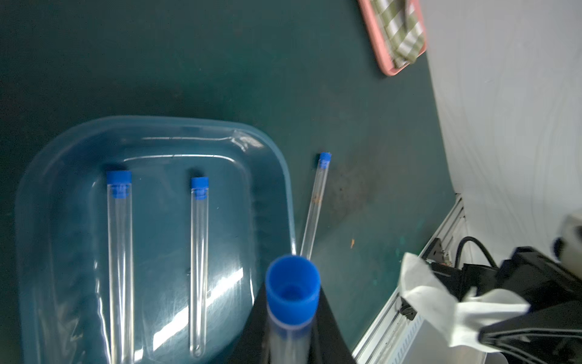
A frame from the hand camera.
What is the depth value of the spot at pixel column 163, row 208?
Answer: Around 18.4 cm
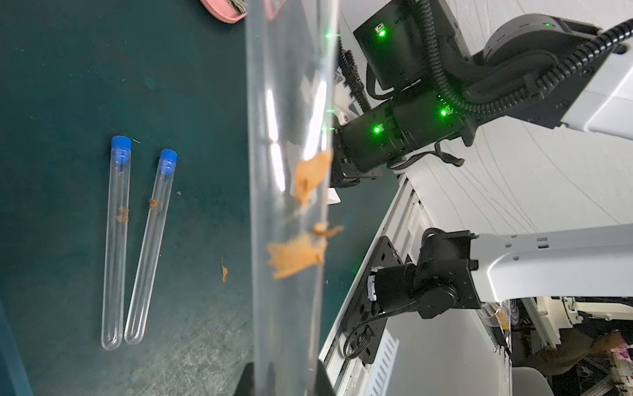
What is the depth value of the spot at pixel column 603, row 182?
Answer: Around 57.6 cm
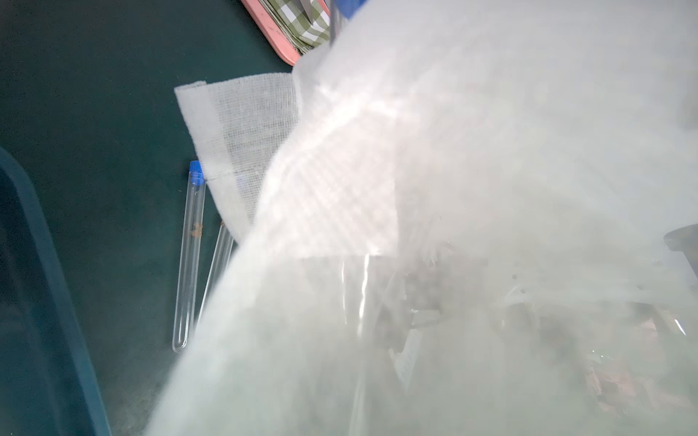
What is the depth value of the spot at pixel column 185, row 41?
Answer: Around 27.3 cm
